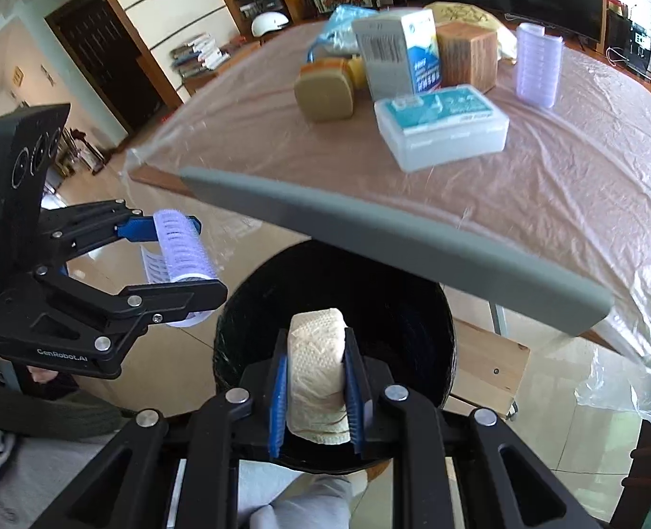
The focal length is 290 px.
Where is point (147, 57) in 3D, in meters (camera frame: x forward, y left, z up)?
(1.276, 1.145, 1.366)

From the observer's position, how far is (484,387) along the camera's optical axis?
1.312 feet

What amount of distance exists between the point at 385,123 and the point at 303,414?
0.560 feet

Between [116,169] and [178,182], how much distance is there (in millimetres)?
2979

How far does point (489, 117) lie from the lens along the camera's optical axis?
0.484ft

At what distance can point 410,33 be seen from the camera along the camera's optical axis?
0.147 m

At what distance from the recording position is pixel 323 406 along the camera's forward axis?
0.094 m

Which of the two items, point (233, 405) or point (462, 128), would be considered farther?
point (462, 128)

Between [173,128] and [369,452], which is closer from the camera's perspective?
[369,452]

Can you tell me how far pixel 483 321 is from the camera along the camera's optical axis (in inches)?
32.97

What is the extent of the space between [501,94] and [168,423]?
1.025ft

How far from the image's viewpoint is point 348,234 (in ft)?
0.527

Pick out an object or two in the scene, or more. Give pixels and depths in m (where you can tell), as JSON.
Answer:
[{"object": "brown box", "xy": [466, 54], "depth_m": 0.163}, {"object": "black-lined trash bin", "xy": [407, 311]}]

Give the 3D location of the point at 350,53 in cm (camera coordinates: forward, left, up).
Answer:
(25.8, -2.9, 23.2)

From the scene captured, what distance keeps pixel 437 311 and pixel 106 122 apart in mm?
3668

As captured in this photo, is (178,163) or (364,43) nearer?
(364,43)

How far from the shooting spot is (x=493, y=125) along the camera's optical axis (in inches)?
5.81

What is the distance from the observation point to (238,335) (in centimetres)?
30.6
